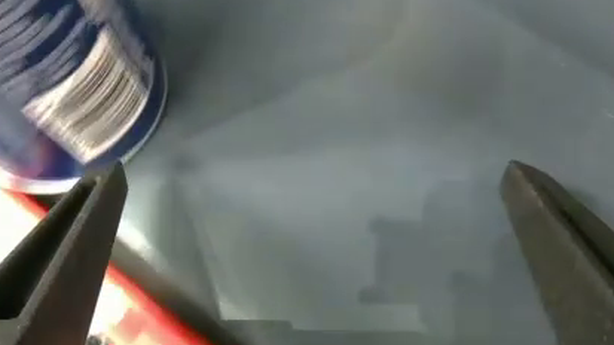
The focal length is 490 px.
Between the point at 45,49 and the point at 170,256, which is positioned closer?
the point at 45,49

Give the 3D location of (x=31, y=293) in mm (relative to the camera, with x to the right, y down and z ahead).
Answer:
(-49, 22, 84)

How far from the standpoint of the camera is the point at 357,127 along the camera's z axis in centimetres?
15.7

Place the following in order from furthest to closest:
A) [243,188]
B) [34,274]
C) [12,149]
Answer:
[243,188] → [12,149] → [34,274]

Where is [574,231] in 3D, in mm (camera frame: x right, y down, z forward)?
(53, 12, 101)

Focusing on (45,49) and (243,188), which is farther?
(243,188)

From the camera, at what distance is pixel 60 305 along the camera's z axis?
85mm

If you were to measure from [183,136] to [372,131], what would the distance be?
0.194ft

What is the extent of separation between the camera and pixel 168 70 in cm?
16.2

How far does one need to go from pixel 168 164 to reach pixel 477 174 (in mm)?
94

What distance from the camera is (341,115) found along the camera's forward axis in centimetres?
15.9

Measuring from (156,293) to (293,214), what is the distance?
4.6 cm

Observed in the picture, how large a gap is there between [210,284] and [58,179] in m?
0.054

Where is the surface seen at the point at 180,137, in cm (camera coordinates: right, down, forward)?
(-4.0, -1.1, 15.3)

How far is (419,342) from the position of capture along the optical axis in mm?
135

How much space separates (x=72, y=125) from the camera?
0.123 metres

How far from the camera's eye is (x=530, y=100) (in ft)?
0.537

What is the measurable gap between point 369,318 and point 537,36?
0.111 m

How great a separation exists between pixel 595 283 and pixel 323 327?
0.069m

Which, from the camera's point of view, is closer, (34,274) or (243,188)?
(34,274)

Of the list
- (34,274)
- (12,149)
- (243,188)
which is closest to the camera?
(34,274)

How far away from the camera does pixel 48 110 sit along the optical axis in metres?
0.114

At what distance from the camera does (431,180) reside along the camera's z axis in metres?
0.152
